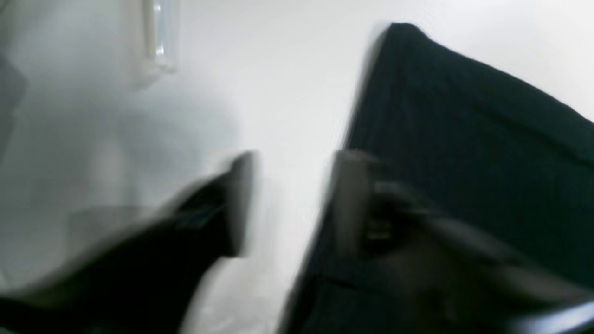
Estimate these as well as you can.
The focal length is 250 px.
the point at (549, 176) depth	21.8 cm
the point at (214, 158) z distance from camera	18.8 cm
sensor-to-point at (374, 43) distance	20.5 cm
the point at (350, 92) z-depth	20.1 cm
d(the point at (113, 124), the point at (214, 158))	7.5 cm
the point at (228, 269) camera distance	18.5 cm
